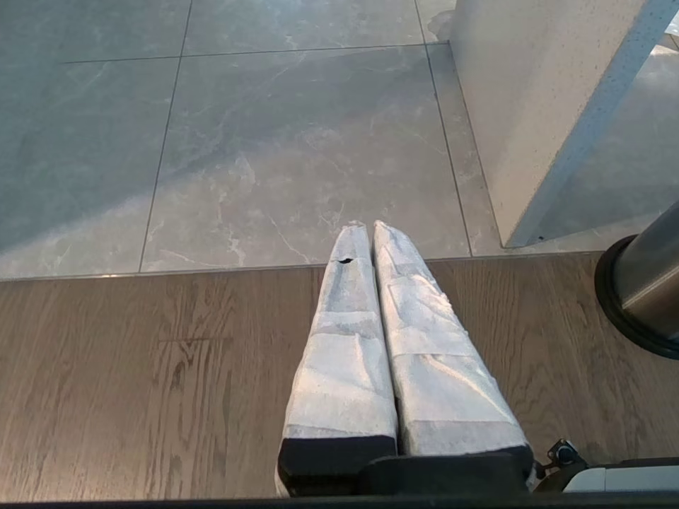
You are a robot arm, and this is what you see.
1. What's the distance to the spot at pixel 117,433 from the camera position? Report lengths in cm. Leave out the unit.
69.3
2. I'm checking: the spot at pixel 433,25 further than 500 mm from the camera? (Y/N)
Y.
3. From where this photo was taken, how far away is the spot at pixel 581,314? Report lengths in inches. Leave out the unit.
31.1
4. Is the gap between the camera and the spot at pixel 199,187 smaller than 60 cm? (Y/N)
N.
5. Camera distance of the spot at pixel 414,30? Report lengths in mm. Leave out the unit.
1185
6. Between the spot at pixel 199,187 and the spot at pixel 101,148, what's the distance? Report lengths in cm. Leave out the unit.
25.7
